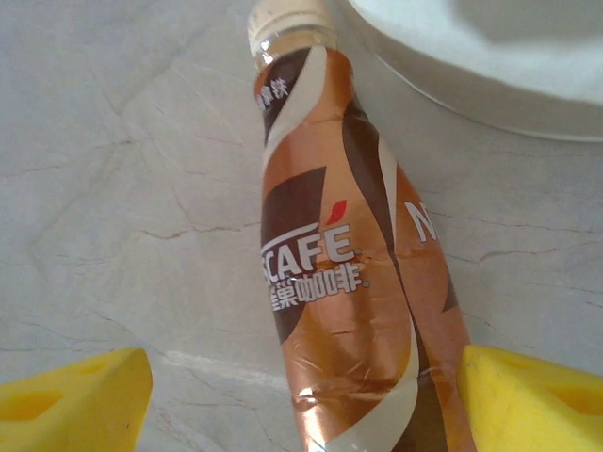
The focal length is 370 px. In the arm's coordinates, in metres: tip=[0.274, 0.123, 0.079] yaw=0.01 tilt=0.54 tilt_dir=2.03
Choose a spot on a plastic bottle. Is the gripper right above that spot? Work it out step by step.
Plastic bottle: pixel (339, 282)
Where the gripper would land: (310, 356)
Offset right in the image: about 0.008 m
Offset up in the image: about 0.020 m
Image right, in the arm's axes = (cos(yaw), sin(yaw)) = (cos(0.01), sin(0.01)) = (1.000, 0.010)
Image up, in the arm's axes = (-sin(yaw), cos(yaw)) = (-0.010, 1.000)
Move = offset right * image right + offset up * image up = 0.008 * (1.000, 0.010) + 0.020 * (-0.010, 1.000) = (0.008, 0.020) m
Target = tip + move = (0.274, 0.123) + (0.008, 0.020) = (0.282, 0.143) m
Distance to move = sqrt(0.008^2 + 0.020^2) = 0.022 m
Lined up (within 0.02 m)? 0.022 >= 0.02, so no
